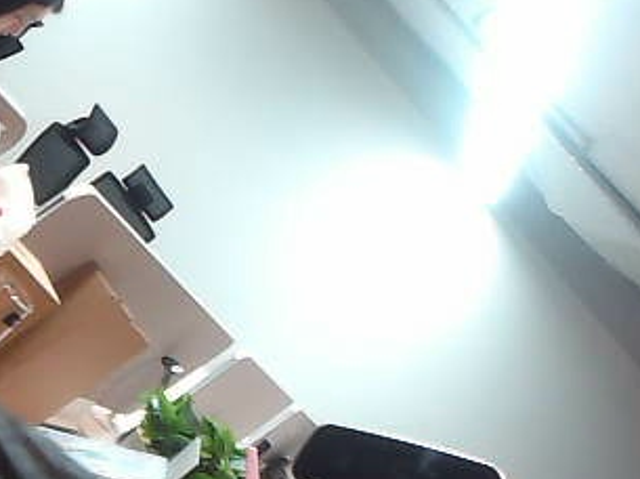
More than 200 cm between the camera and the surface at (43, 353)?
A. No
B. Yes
A.

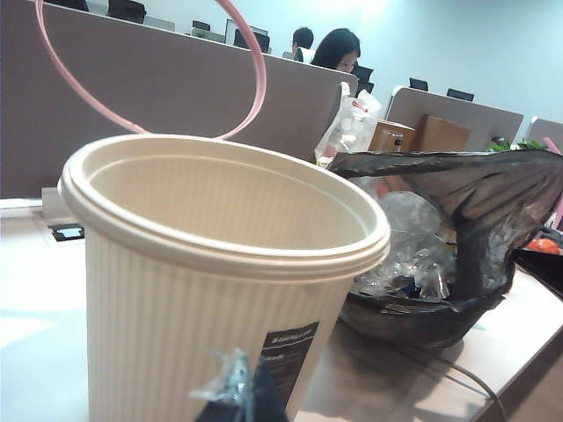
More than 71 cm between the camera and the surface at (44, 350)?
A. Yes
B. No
B.

